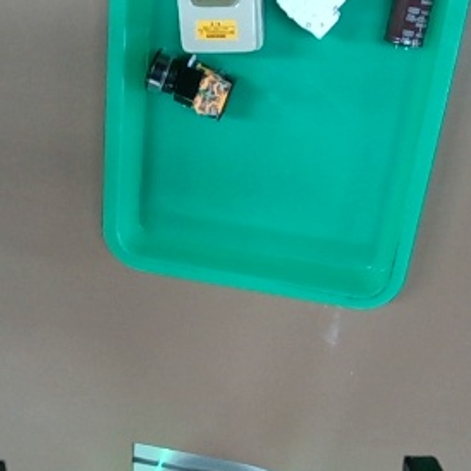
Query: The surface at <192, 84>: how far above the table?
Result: around 2.5 cm
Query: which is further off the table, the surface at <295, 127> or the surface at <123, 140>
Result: the surface at <123, 140>
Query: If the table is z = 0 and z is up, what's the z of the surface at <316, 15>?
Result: around 3.1 cm
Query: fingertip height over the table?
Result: around 41.4 cm
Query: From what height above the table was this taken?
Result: around 53.5 cm
